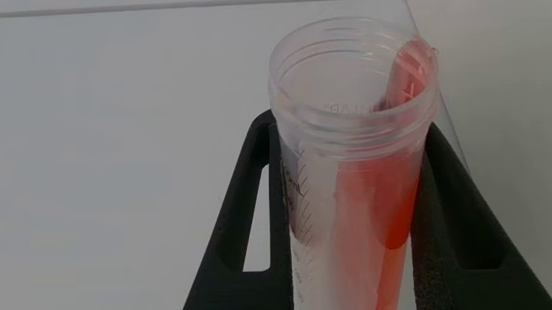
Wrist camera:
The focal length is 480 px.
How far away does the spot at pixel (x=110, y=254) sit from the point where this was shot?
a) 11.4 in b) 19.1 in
a) 11.4 in
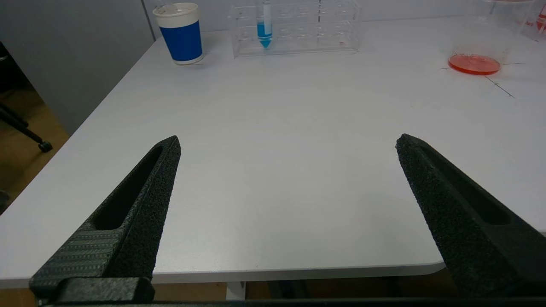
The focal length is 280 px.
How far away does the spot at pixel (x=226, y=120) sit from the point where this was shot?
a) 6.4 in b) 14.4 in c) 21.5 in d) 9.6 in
b) 14.4 in
